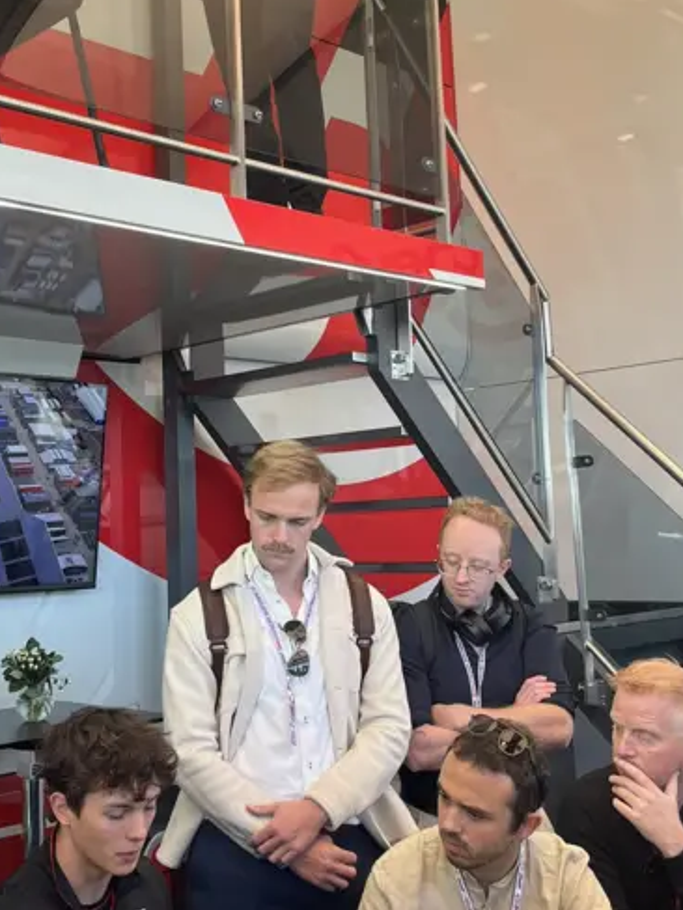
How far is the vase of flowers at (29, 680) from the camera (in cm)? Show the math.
Edge pixels: (33, 637), (33, 723)
True span ≈ 29.7 cm
Span in the image = 723 - 637 = 86 px
Focal length ≈ 1200 px
Distance from the camera = focal length * true span / span in the image = 1200 * 29.7 / 86 = 414.4 cm
